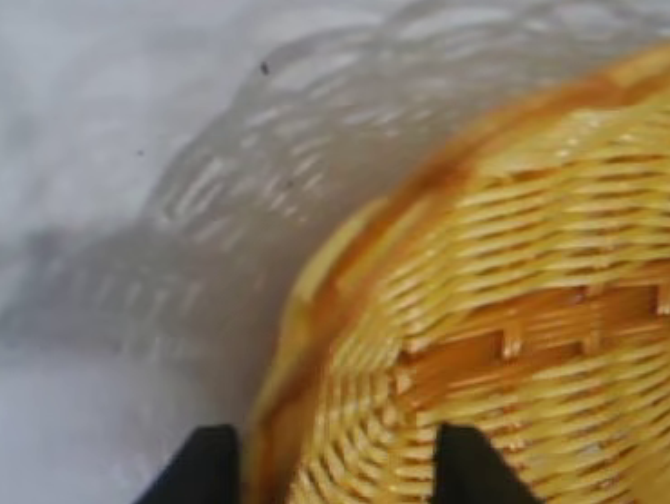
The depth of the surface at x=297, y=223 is one hundred seventy-two millimetres.
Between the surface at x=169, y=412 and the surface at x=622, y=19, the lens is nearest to the surface at x=169, y=412.
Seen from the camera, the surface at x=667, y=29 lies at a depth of two hundred six millimetres.
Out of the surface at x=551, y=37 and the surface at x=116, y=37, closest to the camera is the surface at x=116, y=37.
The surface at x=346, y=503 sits one hundred sixty-eight millimetres from the camera.
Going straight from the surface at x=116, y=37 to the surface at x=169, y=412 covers sixty-seven millimetres.
